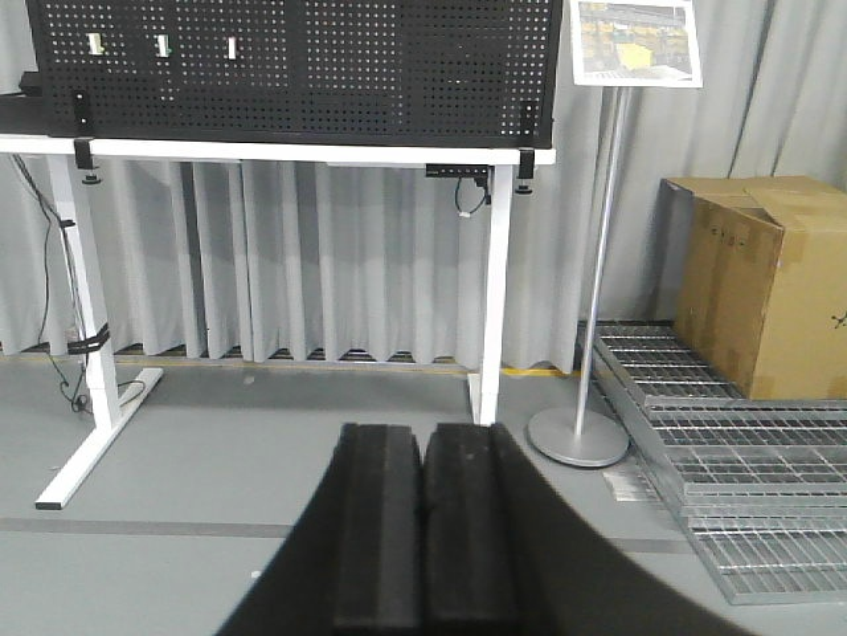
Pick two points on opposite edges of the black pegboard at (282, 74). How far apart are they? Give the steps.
Physical size: about 97.1 cm
Endpoints: (43, 74), (553, 74)
Size in the image = 553 - 43 = 510 px
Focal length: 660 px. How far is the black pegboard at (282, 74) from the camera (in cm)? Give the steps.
Depth = focal length * physical size / size in the image = 660 * 97.1 / 510 = 125.7 cm
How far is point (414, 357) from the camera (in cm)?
221.4
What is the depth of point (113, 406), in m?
1.818
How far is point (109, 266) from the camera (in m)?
2.151
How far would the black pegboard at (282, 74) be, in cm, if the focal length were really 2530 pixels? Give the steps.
Depth = focal length * physical size / size in the image = 2530 * 97.1 / 510 = 481.7 cm
